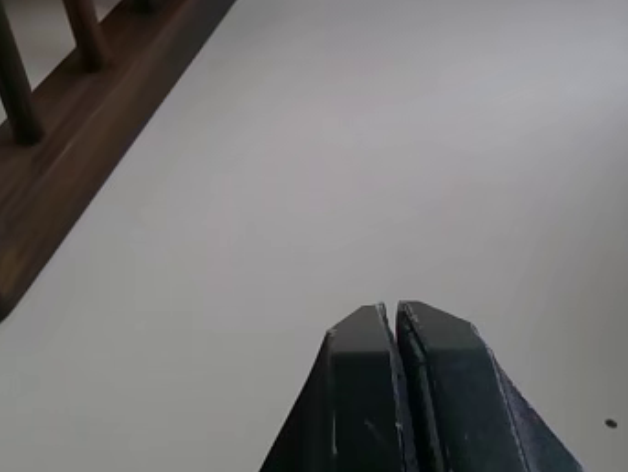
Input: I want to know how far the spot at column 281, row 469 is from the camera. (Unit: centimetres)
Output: 6.8
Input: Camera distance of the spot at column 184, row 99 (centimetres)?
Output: 24.7
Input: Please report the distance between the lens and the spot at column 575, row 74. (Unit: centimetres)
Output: 24.9
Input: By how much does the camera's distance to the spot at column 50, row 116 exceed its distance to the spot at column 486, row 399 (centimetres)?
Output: 14.0
